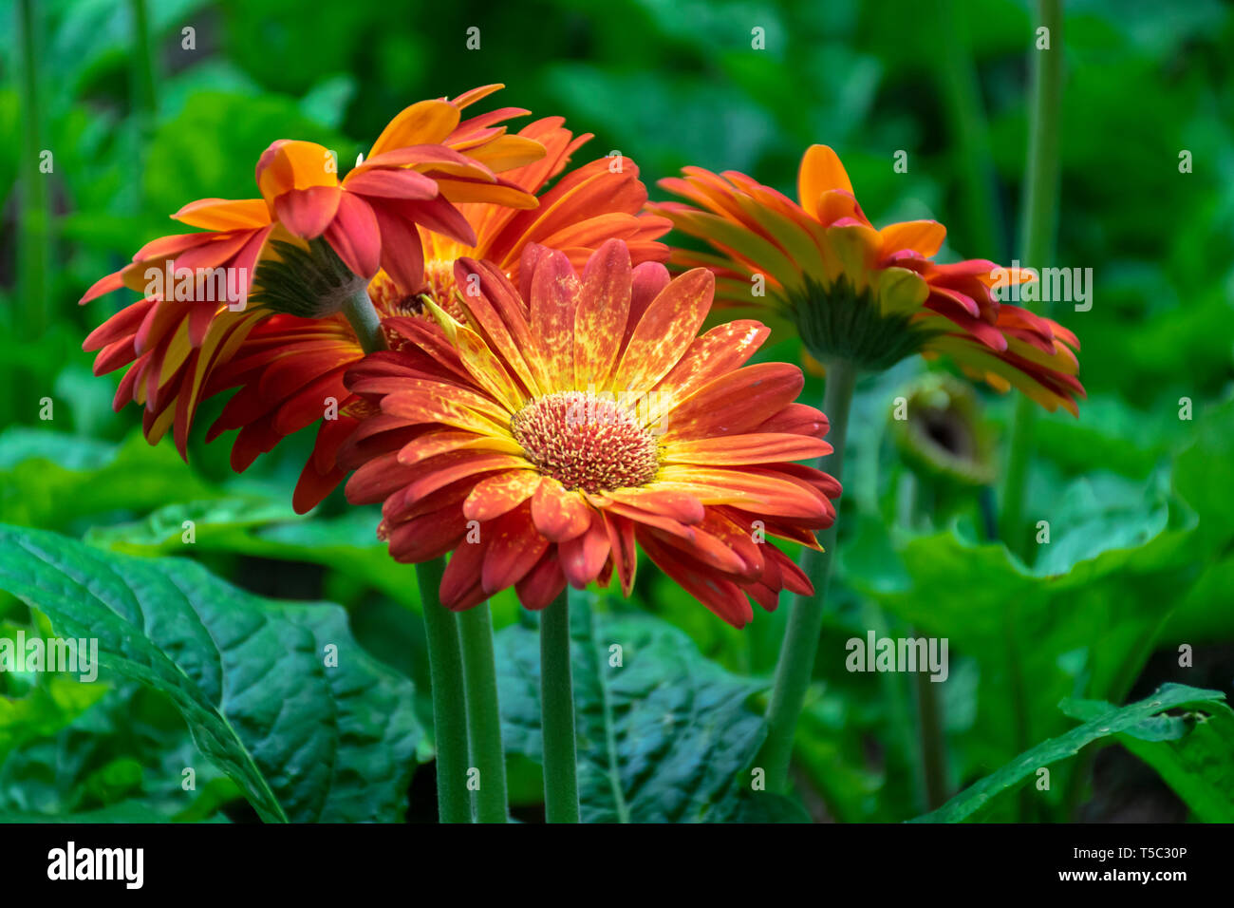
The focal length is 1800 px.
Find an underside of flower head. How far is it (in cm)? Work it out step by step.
Position in the image: (338, 238)
Edge pixels: (97, 372), (580, 140)
Size in pixels = sqrt((580 - 97)**2 + (372 - 140)**2) = 536 px
Actual size ~ 9.2 cm
Distance from the camera = focal length * actual size / size in pixels = 1800 * 9.2 / 536 = 30.9 cm
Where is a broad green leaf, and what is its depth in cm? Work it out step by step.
Position in the image: (1039, 605)
Edge pixels: (821, 657), (1195, 565)
Size in pixels = sqrt((1195 - 821)**2 + (657 - 565)**2) = 385 px
Actual size ~ 10.1 cm
Distance from the camera = focal length * actual size / size in pixels = 1800 * 10.1 / 385 = 47.2 cm
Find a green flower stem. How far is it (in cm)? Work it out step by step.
Position in the image: (807, 605)
Edge pixels: (774, 791), (848, 365)
Size in pixels = sqrt((848 - 774)**2 + (791 - 365)**2) = 432 px
Actual size ~ 8.7 cm
Distance from the camera = focal length * actual size / size in pixels = 1800 * 8.7 / 432 = 36.2 cm
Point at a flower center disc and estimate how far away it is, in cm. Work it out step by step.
Position in the image: (585, 441)
Edge pixels: (514, 418), (658, 466)
Size in pixels = sqrt((658 - 514)**2 + (466 - 418)**2) = 152 px
Actual size ~ 2.7 cm
Distance from the camera = focal length * actual size / size in pixels = 1800 * 2.7 / 152 = 32.0 cm
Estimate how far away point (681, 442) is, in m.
0.32
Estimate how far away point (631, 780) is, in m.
0.40
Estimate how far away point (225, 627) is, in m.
0.41
